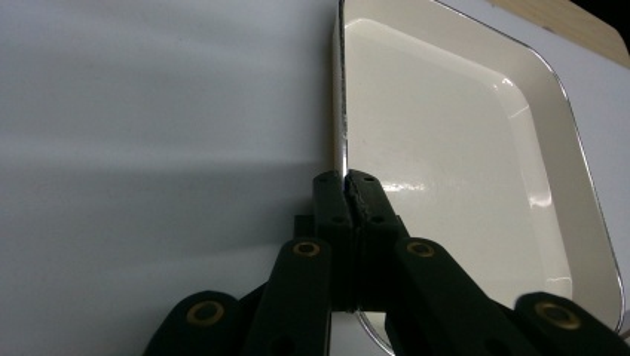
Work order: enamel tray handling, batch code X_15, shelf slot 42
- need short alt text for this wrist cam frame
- A black gripper closes on the edge of a shallow cream tray with a metallic rim on a white surface.
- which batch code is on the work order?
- The batch code on the work order is X_15.
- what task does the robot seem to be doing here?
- gripping something by its rim
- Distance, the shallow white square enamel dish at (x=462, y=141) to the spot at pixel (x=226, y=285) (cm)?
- about 15.7 cm
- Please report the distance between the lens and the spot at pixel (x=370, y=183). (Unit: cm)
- about 9.9 cm
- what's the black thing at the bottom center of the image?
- the robot's gripper
